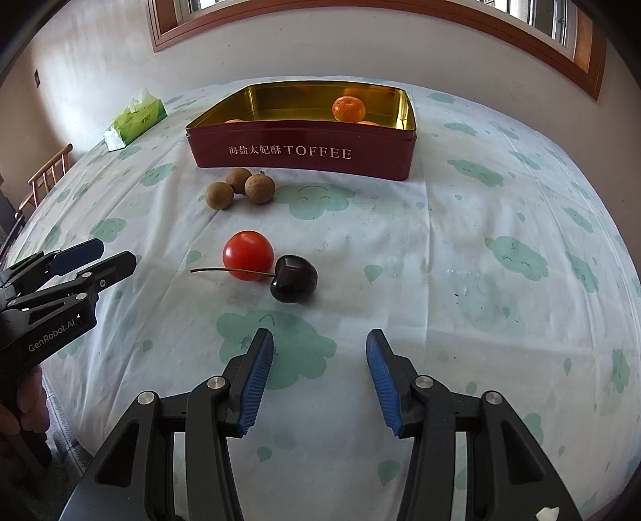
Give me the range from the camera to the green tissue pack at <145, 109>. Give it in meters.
0.343
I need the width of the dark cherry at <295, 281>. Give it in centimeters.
2.3
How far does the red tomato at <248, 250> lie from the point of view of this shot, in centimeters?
13.7
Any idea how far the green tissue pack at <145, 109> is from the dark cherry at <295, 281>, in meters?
0.547
